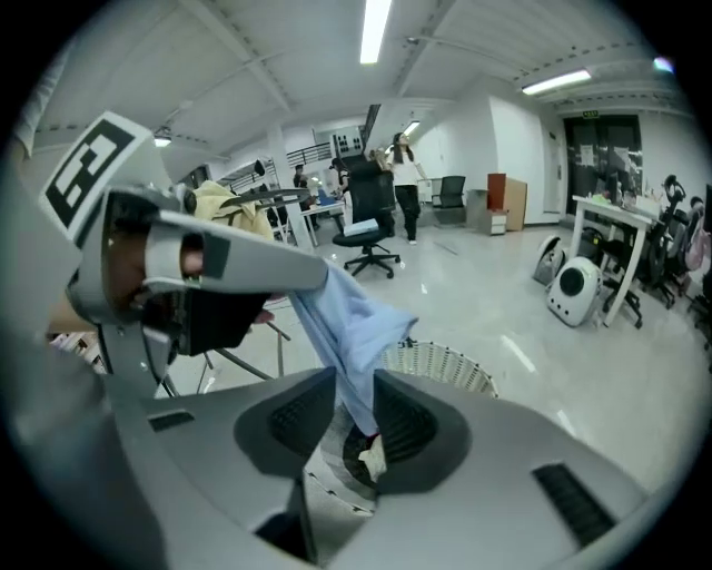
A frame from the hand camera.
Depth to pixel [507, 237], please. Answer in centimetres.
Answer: 206.3 cm.
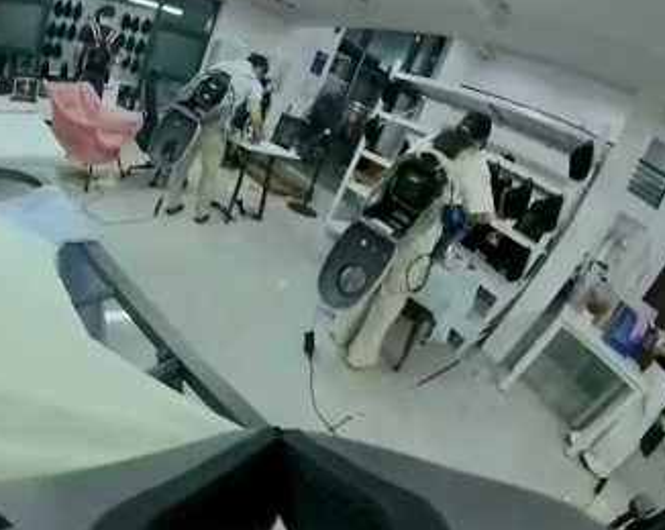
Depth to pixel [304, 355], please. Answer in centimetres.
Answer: 163.5 cm.
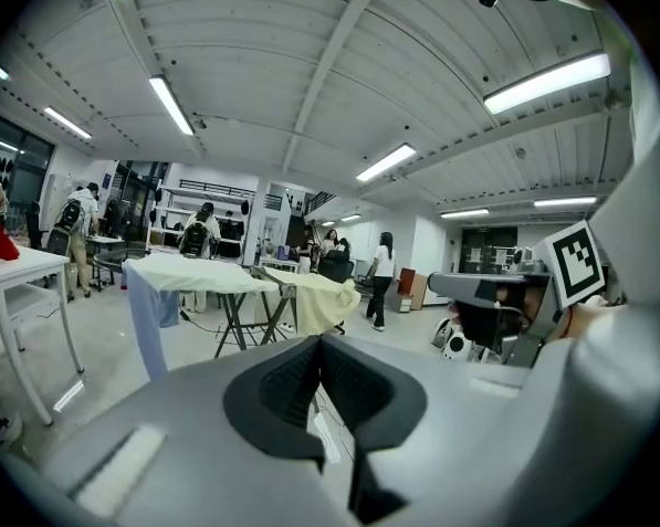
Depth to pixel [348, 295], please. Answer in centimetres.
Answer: 85.1 cm.
